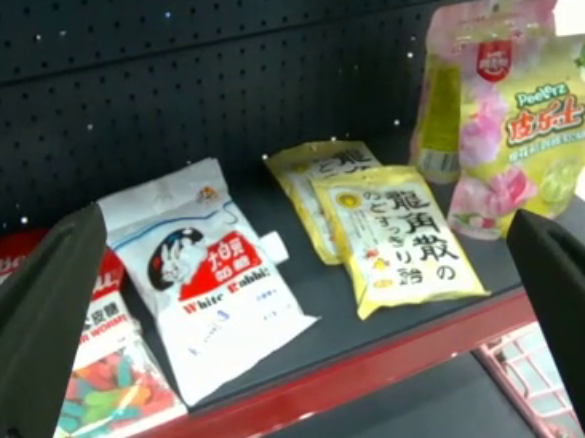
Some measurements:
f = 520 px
Quick check: width of the white bag seen at [213, 288] in centimetres?
Close to 12.4 cm.
